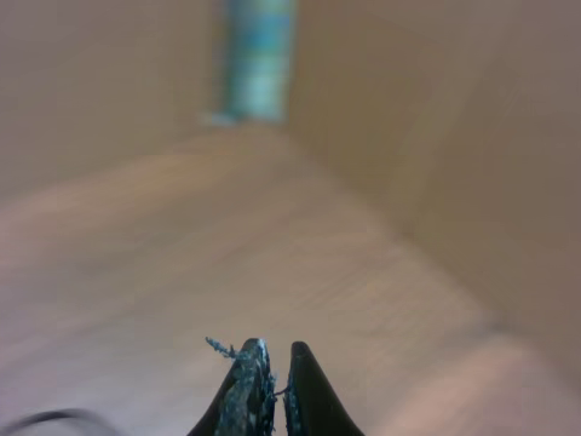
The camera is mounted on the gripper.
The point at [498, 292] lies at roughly 36.7 centimeters from the camera.
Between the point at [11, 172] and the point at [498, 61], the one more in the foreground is the point at [498, 61].
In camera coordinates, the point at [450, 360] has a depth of 34.5 centimeters.
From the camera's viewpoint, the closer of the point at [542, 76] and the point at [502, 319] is the point at [542, 76].
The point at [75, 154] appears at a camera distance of 41.0 centimeters.
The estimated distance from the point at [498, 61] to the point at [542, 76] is 3.3 centimeters.
